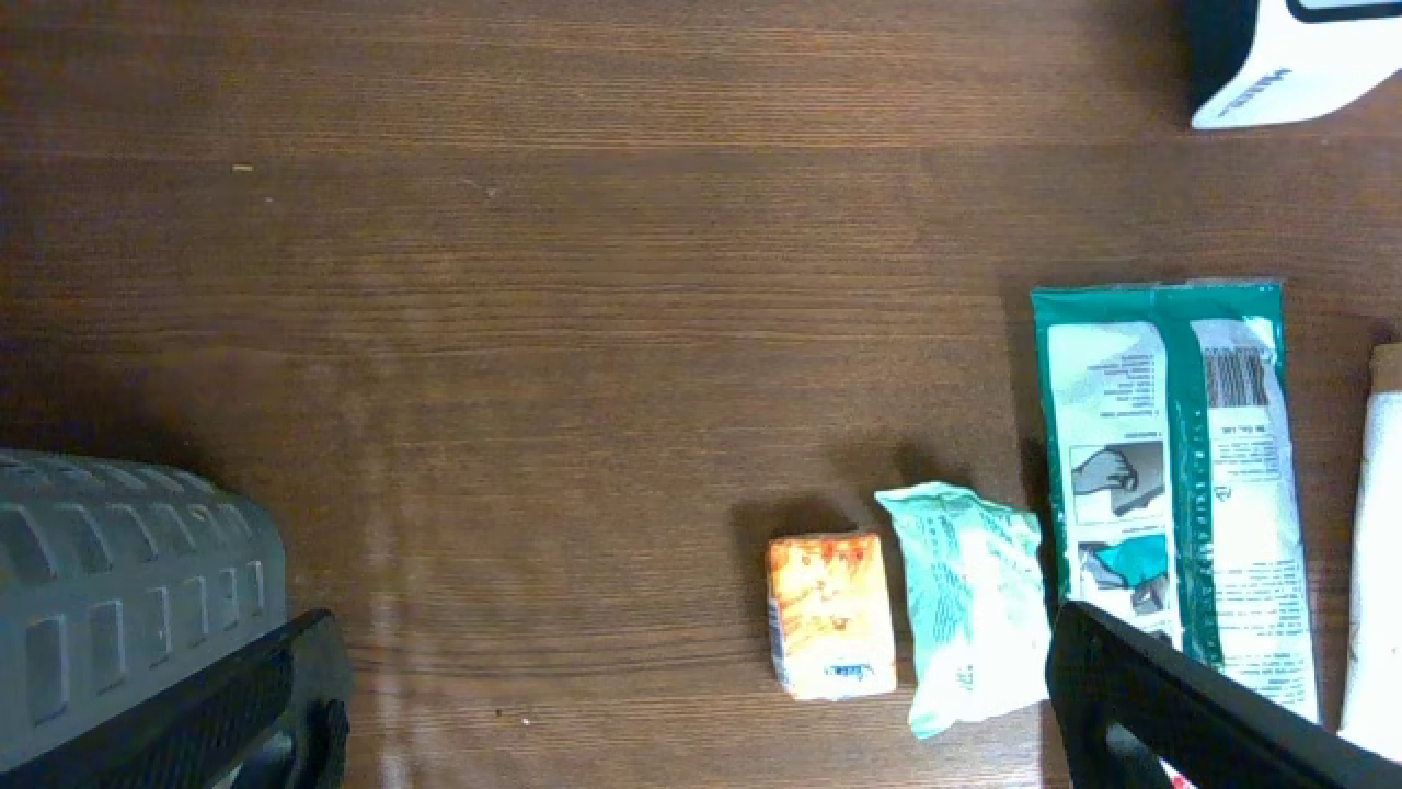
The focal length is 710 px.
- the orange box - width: 5.8 cm
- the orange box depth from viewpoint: 33.5 cm
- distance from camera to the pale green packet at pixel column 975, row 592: 32.0 cm
